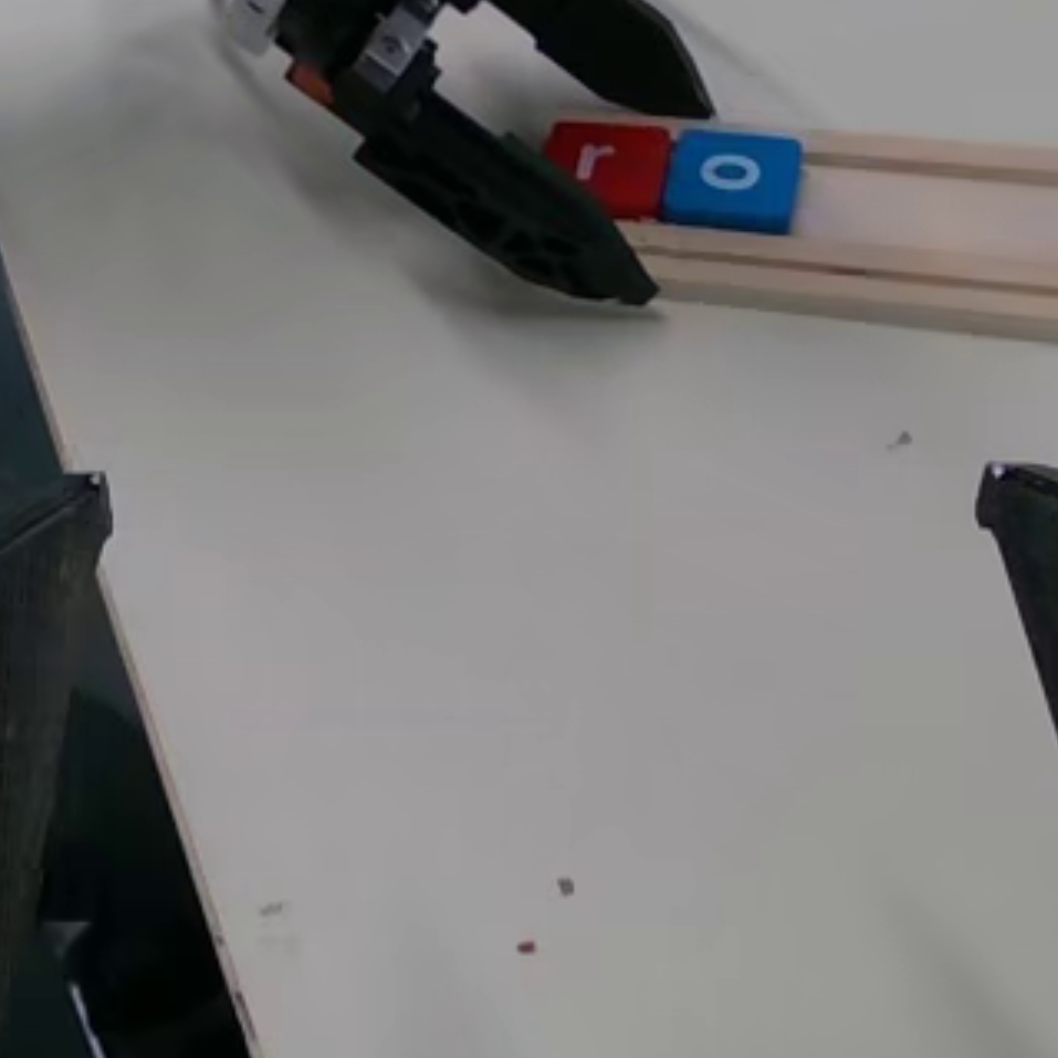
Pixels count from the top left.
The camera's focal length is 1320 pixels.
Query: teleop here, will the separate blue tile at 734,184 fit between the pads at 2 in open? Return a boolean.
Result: true
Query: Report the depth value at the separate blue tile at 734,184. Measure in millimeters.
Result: The depth is 312 mm.
